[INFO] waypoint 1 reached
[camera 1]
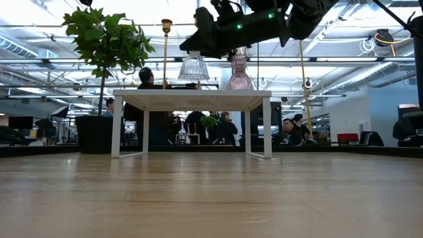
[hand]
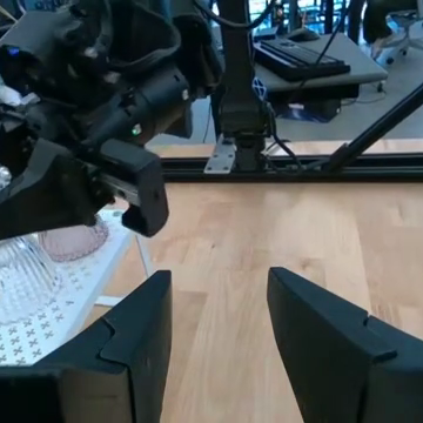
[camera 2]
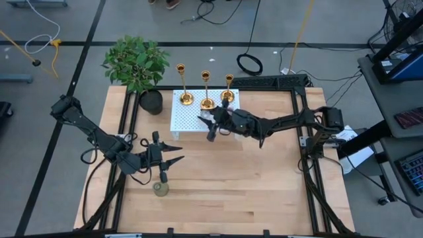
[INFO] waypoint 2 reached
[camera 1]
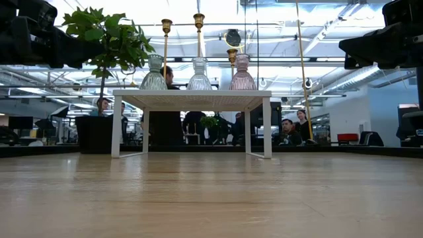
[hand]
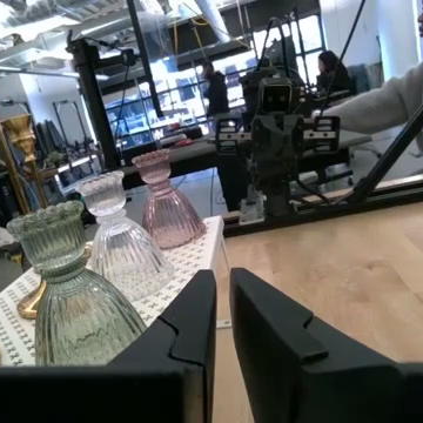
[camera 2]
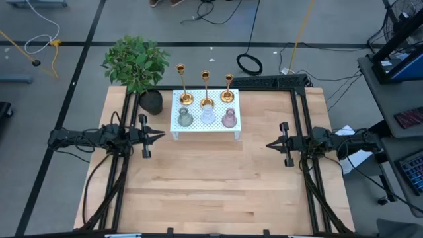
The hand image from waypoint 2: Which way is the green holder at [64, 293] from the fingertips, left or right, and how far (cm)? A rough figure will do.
7 centimetres to the left.

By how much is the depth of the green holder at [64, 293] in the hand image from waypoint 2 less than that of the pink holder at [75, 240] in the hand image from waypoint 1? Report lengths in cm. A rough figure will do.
15 centimetres.

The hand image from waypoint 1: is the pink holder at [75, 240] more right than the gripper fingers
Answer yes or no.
No.

